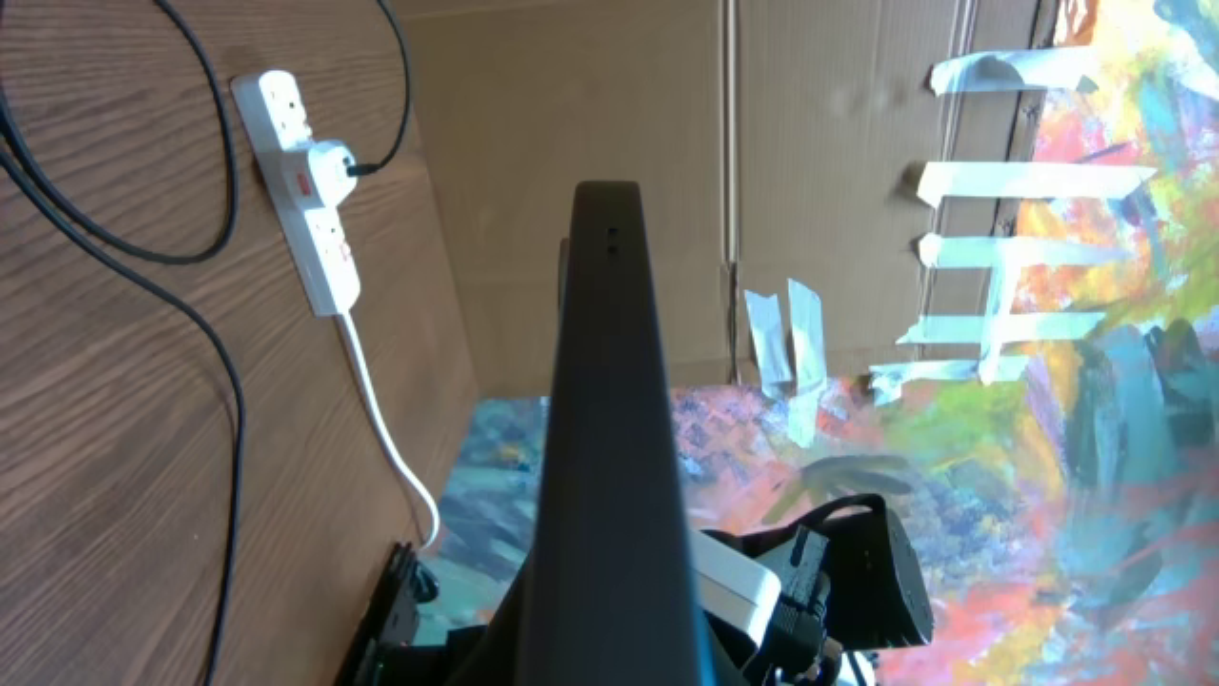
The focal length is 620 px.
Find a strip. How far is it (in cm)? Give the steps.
Position in the image: (966, 180)
Opposite edges: (919, 184), (1139, 184)
Size in pixels = 1139 − 919 = 220 px
Actual size ≈ 32.6 cm
Distance from the camera = focal length × actual size ÷ size in pixels = 620 × 32.6 ÷ 220 = 91.9 cm
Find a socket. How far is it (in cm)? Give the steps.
Position in the image: (286, 145)
Opposite edges: (271, 71), (356, 297)
Size in pixels = √((356 − 271)² + (297 − 71)²) = 241 px
Actual size ≈ 20.2 cm
Distance from the camera = focal length × actual size ÷ size in pixels = 620 × 20.2 ÷ 241 = 52.0 cm
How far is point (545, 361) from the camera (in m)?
1.059
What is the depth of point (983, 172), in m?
0.900
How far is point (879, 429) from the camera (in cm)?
111.7
